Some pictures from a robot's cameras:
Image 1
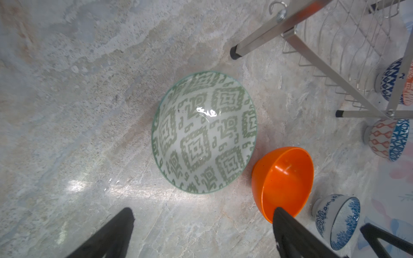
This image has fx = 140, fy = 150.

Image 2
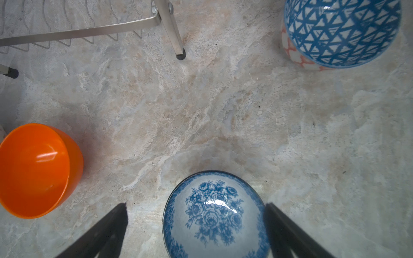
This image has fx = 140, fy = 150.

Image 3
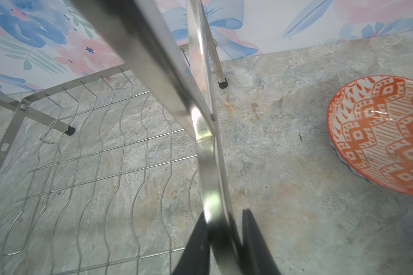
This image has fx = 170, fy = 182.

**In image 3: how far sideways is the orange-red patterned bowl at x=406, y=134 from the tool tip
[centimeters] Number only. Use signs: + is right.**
+20.6

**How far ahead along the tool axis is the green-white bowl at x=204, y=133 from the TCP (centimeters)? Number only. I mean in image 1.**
11.8

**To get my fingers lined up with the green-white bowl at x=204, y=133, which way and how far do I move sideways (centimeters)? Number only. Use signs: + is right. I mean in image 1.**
+0.4

